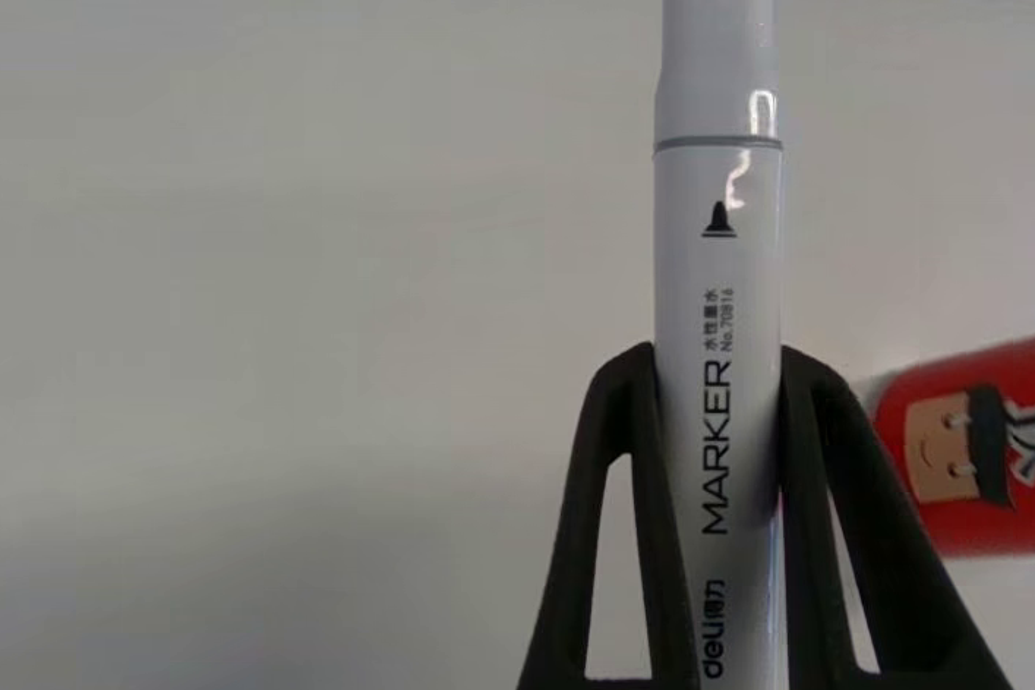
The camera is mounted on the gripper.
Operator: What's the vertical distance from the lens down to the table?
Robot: 201 mm
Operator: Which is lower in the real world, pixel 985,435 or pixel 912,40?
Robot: pixel 912,40
